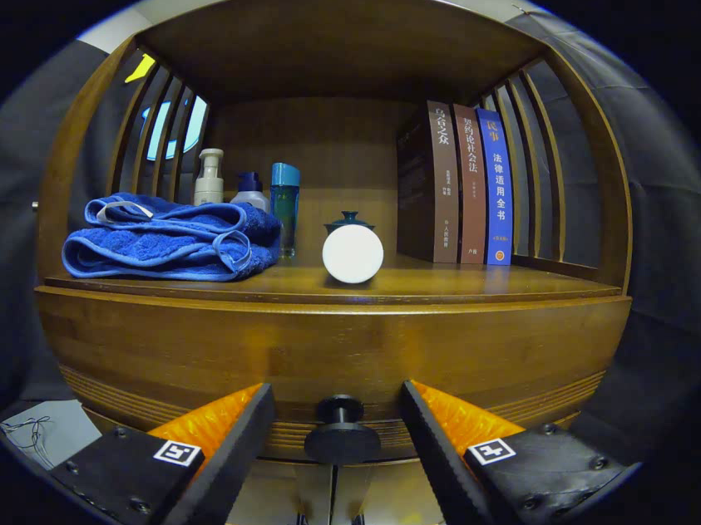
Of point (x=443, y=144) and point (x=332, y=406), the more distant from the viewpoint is point (x=443, y=144).
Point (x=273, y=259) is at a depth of 27.3 centimetres.
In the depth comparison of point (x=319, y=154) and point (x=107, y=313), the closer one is point (x=107, y=313).
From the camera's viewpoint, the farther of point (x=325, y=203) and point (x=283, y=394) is point (x=325, y=203).
